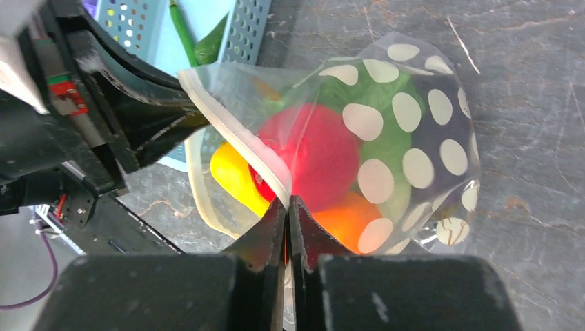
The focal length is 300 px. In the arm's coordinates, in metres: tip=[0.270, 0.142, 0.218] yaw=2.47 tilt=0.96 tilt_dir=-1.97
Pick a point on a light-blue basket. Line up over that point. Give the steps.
Light-blue basket: pixel (134, 20)
Going straight down, the gripper lands at: (354, 184)
Offset right in the picture ≈ -0.302 m
Offset up in the picture ≈ 0.231 m
Picture right, in the arm's axes = (cos(yaw), sin(yaw)) = (cos(2.47), sin(2.47)) = (-0.783, 0.622)
Picture up, in the arm's axes = (-sin(yaw), cos(yaw)) = (-0.622, -0.783)
Move = offset right · picture right + offset up · picture up = -0.302 · (-0.783, 0.622) + 0.231 · (-0.622, -0.783) = (0.093, -0.369) m
New position = tip + move = (0.270, 0.142) + (0.093, -0.369) = (0.363, -0.227) m
Length of the move = √(0.093² + (-0.369)²) = 0.381 m
Lined up before moving (within 0.02 m)? 0.381 ≥ 0.02, so no
